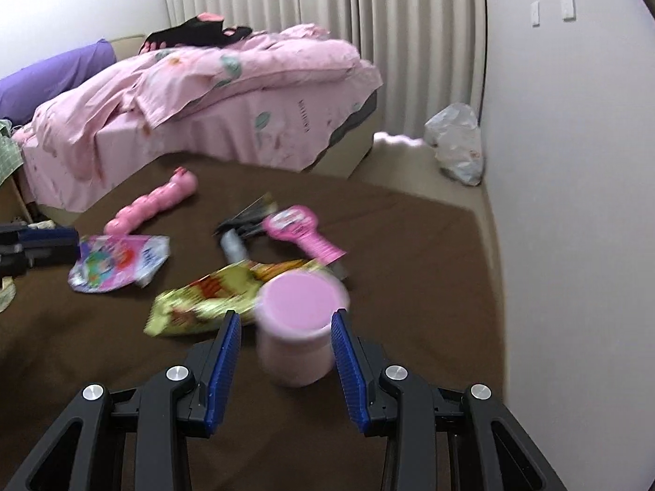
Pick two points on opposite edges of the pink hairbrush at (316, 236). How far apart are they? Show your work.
Actual size ≈ 8.4 cm
Opposite edges: (273, 214), (345, 252)
Size in the image = √((345 - 273)² + (252 - 214)²) = 81 px
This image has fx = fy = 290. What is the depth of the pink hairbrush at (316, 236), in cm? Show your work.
Depth = focal length × actual size / size in the image = 290 × 8.4 / 81 = 30.1 cm
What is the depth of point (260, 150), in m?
0.581
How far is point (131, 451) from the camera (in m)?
0.140
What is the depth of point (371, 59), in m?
1.665
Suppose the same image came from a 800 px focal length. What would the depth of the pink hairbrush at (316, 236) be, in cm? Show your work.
Depth = focal length × actual size / size in the image = 800 × 8.4 / 81 = 83.0 cm
